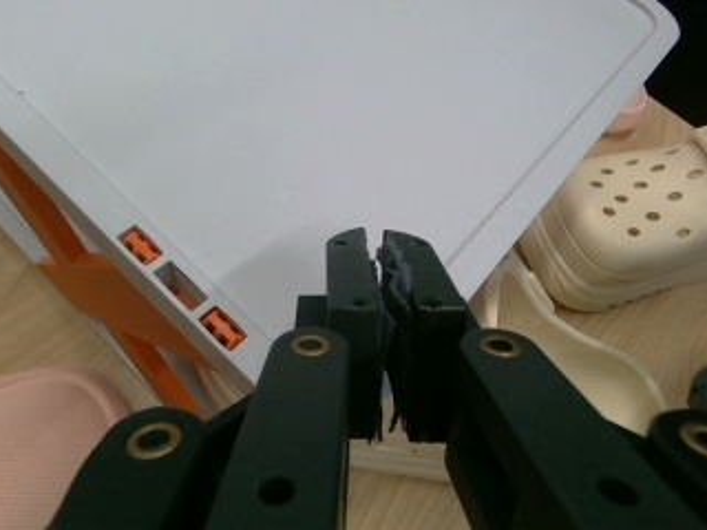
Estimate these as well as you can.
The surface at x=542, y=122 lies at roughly 0.161 meters from the camera.
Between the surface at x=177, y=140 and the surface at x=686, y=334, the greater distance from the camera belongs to the surface at x=686, y=334.
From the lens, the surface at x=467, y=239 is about 0.130 meters away.
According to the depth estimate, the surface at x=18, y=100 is 0.113 meters from the camera.
